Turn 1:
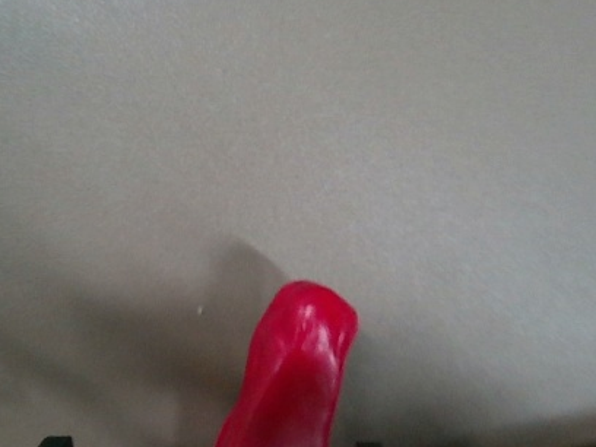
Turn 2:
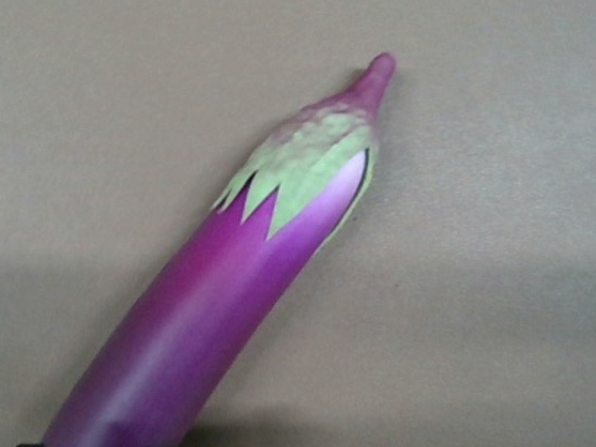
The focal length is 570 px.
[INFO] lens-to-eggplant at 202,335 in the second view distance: 16.5 cm.
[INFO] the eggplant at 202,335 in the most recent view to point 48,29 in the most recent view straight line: 12.2 cm.
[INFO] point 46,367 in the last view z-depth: 19.4 cm.
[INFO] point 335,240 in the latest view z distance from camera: 20.8 cm.
